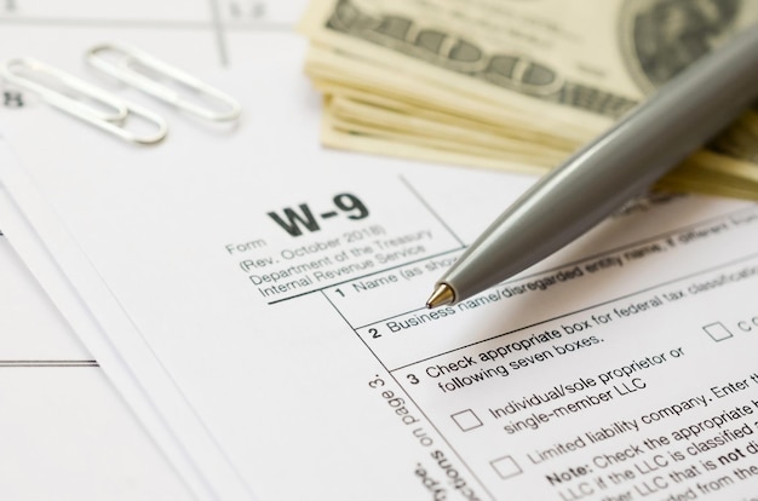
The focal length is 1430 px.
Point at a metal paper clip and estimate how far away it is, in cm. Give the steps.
Location: (161, 70)
Edge pixels: (90, 50), (239, 115)
Size in pixels = √((239 - 90)² + (115 - 50)²) = 163 px
True size ≈ 2.9 cm
Depth = focal length · true size / size in pixels = 1430 · 2.9 / 163 = 25.4 cm
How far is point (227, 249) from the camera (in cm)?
21.9
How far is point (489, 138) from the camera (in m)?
0.248
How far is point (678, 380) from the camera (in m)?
0.208
